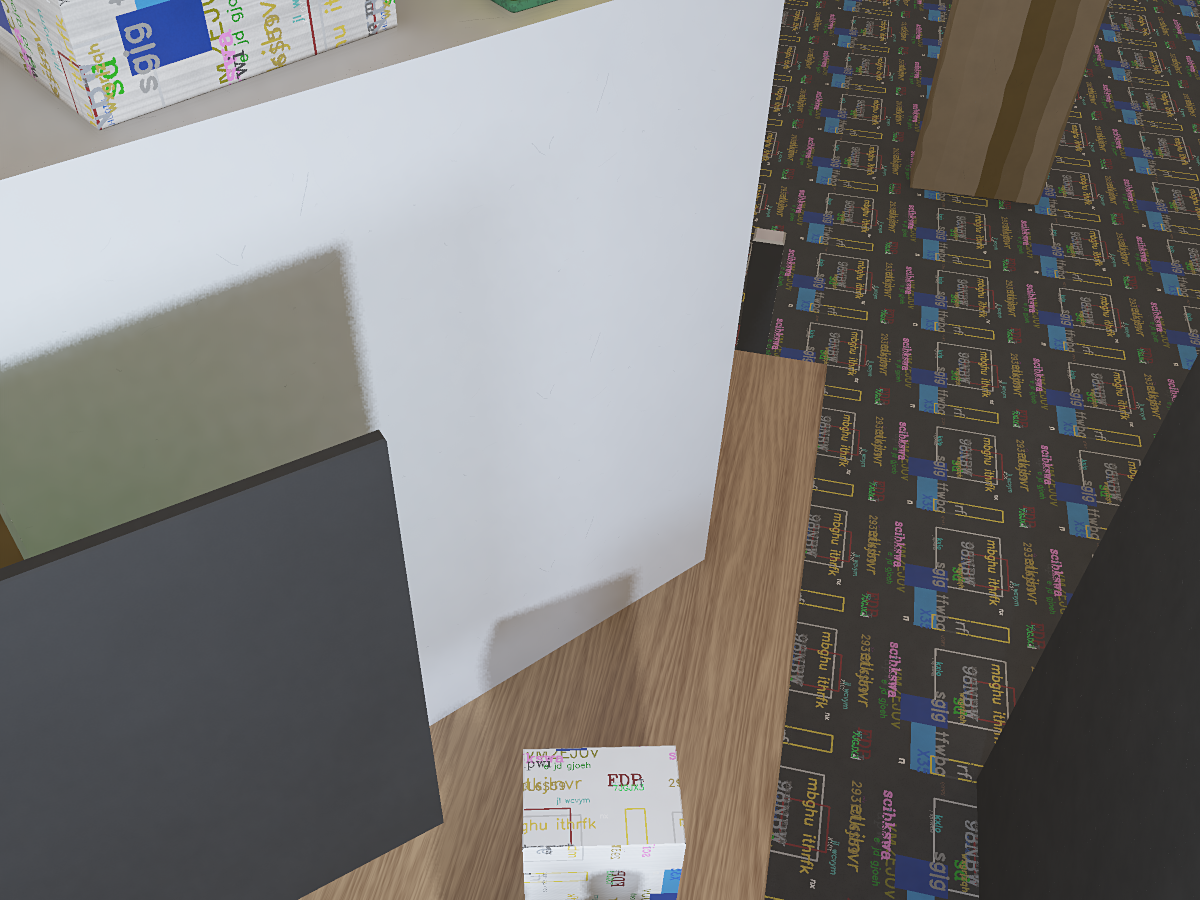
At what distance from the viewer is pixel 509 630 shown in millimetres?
881

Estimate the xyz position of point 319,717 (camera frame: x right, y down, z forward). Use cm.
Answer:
(-13.7, 13.0, 54.3)

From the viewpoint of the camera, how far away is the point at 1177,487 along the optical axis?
1121 millimetres

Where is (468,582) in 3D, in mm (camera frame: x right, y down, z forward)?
(-95, 96, 807)

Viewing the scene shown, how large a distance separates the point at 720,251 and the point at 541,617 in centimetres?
33.0

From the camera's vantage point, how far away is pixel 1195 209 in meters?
2.919

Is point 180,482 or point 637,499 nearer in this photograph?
point 180,482

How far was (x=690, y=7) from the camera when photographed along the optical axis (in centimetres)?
61.7

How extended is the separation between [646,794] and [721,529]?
407 millimetres

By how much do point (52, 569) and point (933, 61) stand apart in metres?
3.567

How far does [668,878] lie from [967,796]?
1.177 metres

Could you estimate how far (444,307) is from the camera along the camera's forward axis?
2.077 feet

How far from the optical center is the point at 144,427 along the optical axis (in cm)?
55.3

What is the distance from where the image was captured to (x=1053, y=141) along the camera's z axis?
9.132ft

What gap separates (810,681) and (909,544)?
1.236ft

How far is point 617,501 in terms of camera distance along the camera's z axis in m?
0.869

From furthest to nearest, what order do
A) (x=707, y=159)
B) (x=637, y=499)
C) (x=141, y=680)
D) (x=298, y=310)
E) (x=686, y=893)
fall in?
(x=637, y=499) > (x=686, y=893) > (x=707, y=159) > (x=298, y=310) > (x=141, y=680)

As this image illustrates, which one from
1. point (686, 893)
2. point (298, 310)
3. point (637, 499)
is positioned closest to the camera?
point (298, 310)

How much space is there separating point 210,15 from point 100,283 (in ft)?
0.413

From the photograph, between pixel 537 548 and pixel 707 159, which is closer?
pixel 707 159

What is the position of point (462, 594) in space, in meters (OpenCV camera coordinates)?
(-0.100, 0.105, 0.811)

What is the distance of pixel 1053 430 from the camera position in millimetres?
2296

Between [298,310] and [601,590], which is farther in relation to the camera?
[601,590]
